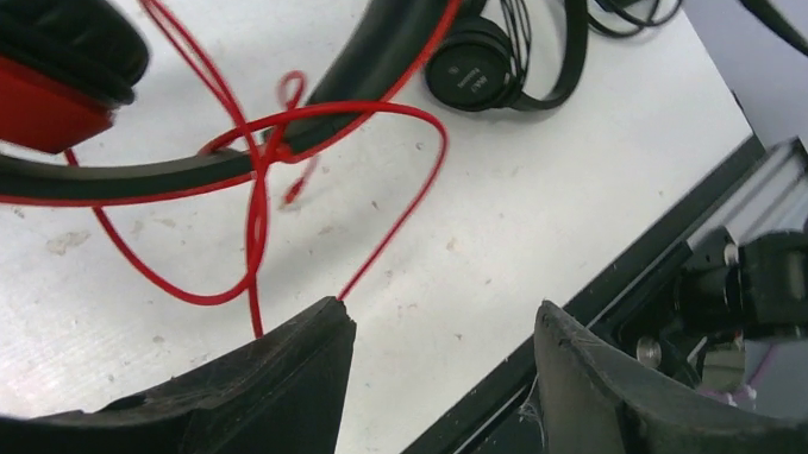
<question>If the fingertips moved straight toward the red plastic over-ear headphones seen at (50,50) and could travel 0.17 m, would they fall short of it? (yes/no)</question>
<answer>No.</answer>
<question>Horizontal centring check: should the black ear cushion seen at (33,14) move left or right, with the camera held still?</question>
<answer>Right.</answer>
